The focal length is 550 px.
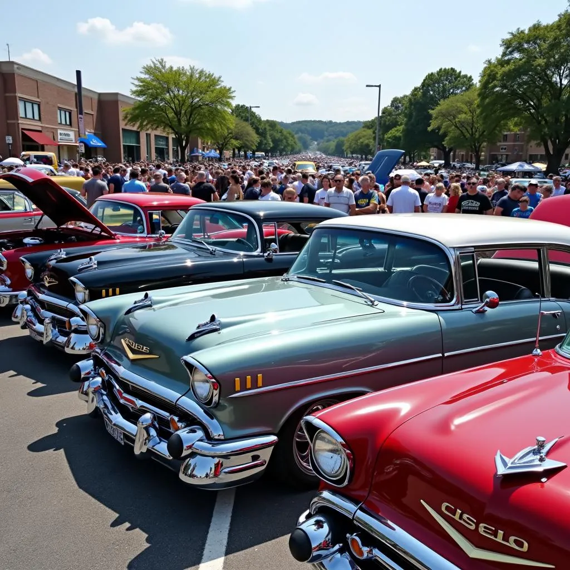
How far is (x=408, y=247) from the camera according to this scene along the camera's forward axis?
154 inches

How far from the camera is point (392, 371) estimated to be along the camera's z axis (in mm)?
3475

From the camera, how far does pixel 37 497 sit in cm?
339

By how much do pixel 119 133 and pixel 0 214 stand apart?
6008 centimetres

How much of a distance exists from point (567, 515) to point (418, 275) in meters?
2.35

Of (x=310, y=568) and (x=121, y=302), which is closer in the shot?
(x=310, y=568)

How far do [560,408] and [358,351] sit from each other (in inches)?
54.0

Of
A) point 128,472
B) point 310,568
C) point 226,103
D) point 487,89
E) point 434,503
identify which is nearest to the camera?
point 434,503

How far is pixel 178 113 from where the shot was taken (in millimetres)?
41875

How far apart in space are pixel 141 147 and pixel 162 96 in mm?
35295

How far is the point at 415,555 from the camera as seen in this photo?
184cm

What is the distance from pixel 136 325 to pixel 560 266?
336cm

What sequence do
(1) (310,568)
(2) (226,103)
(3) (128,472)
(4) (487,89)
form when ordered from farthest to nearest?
(4) (487,89)
(2) (226,103)
(3) (128,472)
(1) (310,568)

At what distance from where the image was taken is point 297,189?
12.2 metres

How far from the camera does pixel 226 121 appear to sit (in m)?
43.5

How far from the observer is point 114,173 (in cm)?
1372

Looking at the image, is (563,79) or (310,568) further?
(563,79)

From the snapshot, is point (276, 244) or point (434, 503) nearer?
point (434, 503)

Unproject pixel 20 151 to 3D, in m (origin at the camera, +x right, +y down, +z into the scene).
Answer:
(-23.01, -11.64, 48.06)

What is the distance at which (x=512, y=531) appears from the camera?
1.66 metres

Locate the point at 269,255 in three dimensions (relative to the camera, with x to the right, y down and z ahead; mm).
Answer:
(-165, -309, 5742)

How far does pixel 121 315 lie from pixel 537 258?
3150 mm

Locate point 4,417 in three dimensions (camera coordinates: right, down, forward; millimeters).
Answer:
(-2295, 1081, 4520)
